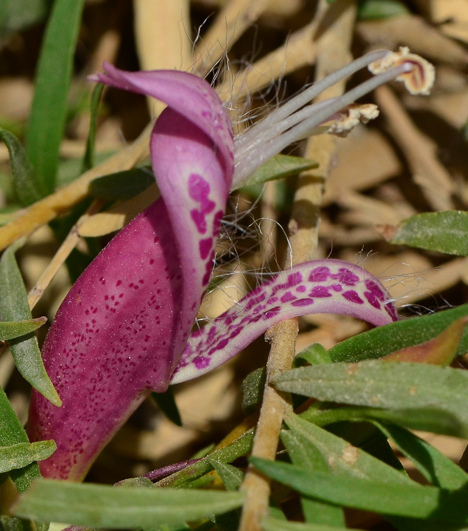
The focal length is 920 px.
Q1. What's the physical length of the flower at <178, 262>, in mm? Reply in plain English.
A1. In the real world, the longest dimension of the flower at <178, 262> is about 31 millimetres.

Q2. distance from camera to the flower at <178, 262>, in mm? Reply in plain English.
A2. From where the picture was taken, the flower at <178, 262> is about 51 millimetres away.

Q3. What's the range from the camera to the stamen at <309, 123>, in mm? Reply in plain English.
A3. The depth of the stamen at <309, 123> is 53 millimetres.

